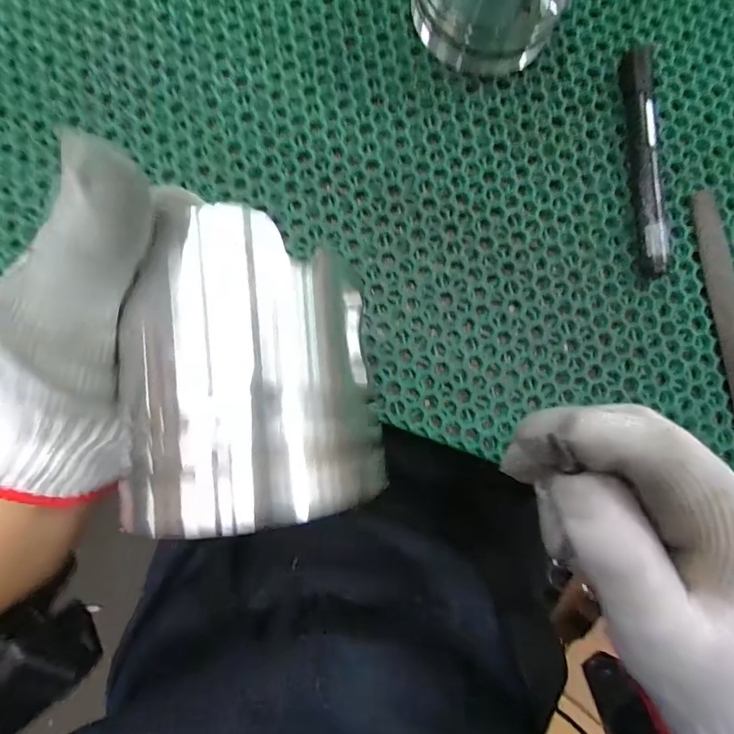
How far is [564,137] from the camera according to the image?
26.5cm

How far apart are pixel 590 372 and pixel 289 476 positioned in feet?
0.670

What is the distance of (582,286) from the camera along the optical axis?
25.8cm

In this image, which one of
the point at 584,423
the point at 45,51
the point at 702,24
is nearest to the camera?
the point at 584,423

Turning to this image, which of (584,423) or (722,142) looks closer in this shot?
(584,423)

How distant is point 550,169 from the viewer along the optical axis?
0.859ft

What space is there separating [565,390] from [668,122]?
191 millimetres

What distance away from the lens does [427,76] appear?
0.857 feet

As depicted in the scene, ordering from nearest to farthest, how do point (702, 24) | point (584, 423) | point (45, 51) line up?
point (584, 423) → point (45, 51) → point (702, 24)

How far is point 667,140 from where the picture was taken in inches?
10.48

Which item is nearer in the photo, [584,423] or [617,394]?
[584,423]

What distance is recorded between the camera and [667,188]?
0.870ft

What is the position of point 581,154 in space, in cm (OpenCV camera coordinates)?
(13.9, -13.7, 26.5)

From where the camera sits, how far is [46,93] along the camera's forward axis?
25.1 cm

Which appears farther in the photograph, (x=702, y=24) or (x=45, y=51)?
(x=702, y=24)

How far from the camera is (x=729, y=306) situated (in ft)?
0.851

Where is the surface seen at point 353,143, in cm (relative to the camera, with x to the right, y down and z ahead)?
(-0.8, -14.0, 25.7)

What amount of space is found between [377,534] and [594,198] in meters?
0.289

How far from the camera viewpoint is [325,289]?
0.249 metres

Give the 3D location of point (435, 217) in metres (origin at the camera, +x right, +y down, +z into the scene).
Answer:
(0.043, -0.093, 0.257)

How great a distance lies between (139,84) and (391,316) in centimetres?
21.1

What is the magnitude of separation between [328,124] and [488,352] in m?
0.174

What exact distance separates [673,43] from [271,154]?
27.8cm
